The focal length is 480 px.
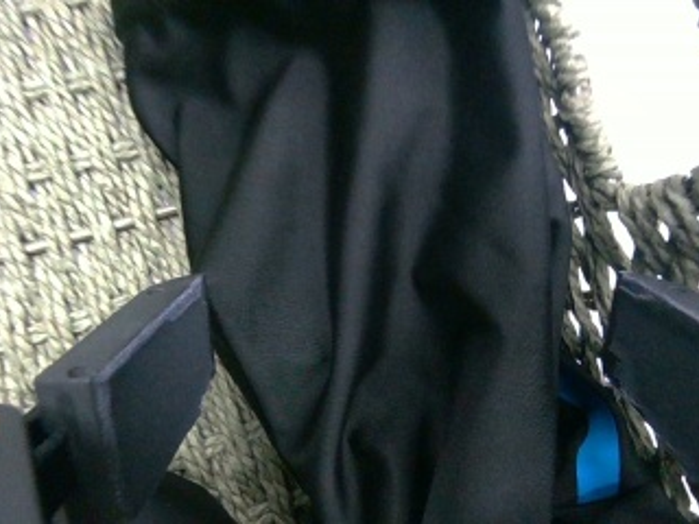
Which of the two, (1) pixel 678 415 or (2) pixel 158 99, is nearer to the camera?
(1) pixel 678 415

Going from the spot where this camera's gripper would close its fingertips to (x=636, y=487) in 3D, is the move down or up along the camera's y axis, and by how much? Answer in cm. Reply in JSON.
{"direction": "down", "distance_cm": 5.7}

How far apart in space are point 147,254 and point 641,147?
0.20 meters

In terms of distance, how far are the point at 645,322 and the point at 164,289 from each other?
3.40 inches

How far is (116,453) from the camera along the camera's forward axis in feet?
0.21

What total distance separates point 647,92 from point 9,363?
0.26m

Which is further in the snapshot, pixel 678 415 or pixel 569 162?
pixel 569 162

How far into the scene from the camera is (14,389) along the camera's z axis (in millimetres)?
136

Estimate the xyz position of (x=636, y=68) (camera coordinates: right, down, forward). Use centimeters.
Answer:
(12.9, -8.7, 20.5)

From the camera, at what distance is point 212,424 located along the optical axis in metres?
0.14

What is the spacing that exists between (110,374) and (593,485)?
0.13 m

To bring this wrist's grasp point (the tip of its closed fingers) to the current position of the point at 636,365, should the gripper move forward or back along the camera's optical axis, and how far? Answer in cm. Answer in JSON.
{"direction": "back", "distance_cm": 3.1}

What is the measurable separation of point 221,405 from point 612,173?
129 mm

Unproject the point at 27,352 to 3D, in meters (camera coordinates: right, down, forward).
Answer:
(-0.091, 0.026, 0.138)

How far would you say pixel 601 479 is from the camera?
13.0 cm

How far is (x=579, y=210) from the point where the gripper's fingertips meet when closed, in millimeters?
58

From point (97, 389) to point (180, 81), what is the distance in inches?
4.56

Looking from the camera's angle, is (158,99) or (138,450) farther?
(158,99)

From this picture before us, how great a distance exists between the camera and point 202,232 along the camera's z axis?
0.470 ft

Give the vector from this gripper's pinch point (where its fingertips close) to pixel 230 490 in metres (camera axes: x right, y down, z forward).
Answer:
(-0.051, 0.061, 0.031)

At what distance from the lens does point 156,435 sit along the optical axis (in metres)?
0.07

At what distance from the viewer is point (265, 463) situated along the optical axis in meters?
0.14

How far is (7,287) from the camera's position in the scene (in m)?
0.14

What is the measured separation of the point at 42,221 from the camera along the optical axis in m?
0.14

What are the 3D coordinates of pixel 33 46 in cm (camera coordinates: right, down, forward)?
(-9.6, -6.6, 14.8)
